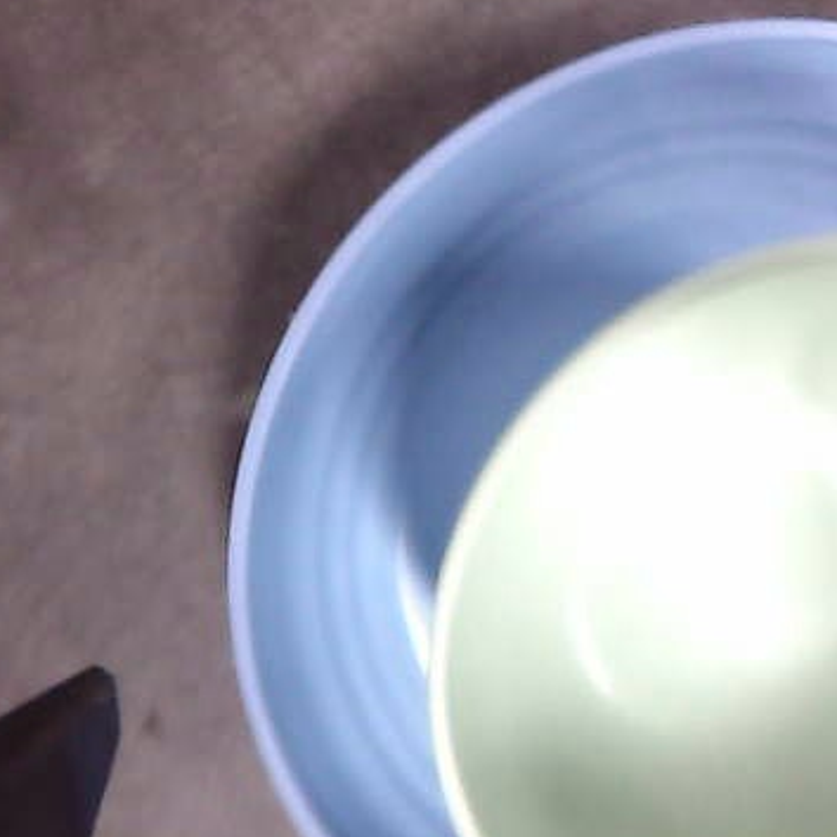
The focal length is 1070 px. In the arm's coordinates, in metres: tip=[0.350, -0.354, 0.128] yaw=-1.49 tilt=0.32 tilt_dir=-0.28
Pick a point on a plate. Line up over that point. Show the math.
Plate: at (360, 481)
Spot straight below the gripper: (490, 600)
Gap right in the picture ≈ -0.022 m
Gap up in the picture ≈ 0.016 m
Picture right, in the arm's axes = (cos(yaw), sin(yaw)) = (cos(-1.49), sin(-1.49)) = (0.081, -0.997)
Picture up, in the arm's axes = (-sin(yaw), cos(yaw)) = (0.997, 0.081)
Move = gap right × picture right + gap up × picture up = -0.022 × (0.081, -0.997) + 0.016 × (0.997, 0.081) = (0.014, 0.023) m
Goal = tip + move = (0.350, -0.354) + (0.014, 0.023) = (0.364, -0.331) m
Distance to move = √(0.014² + 0.023²) = 0.027 m
Lined up already (within 0.02 m)? 0.027 ≥ 0.02, so no
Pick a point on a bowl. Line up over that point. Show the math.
Bowl: at (823, 623)
Spot straight below the gripper: (490, 600)
Gap right in the picture ≈ 0.073 m
Gap up in the picture ≈ -0.016 m
Picture right, in the arm's axes = (cos(yaw), sin(yaw)) = (cos(-1.49), sin(-1.49)) = (0.081, -0.997)
Picture up, in the arm's axes = (-sin(yaw), cos(yaw)) = (0.997, 0.081)
Move = gap right × picture right + gap up × picture up = 0.073 × (0.081, -0.997) + (-0.016) × (0.997, 0.081) = (-0.010, -0.074) m
Goal = tip + move = (0.350, -0.354) + (-0.010, -0.074) = (0.340, -0.428) m
Distance to move = √((-0.010)² + (-0.074)²) = 0.075 m
Lined up already (within 0.02 m)? 0.075 ≥ 0.02, so no
